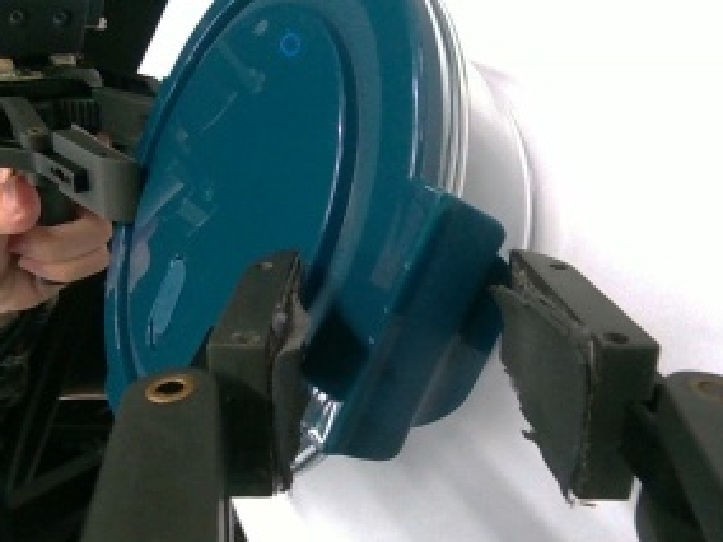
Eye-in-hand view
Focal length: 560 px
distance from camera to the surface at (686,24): 13.4 cm.
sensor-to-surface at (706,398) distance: 6.6 cm.
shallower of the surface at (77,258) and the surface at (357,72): The surface at (357,72).
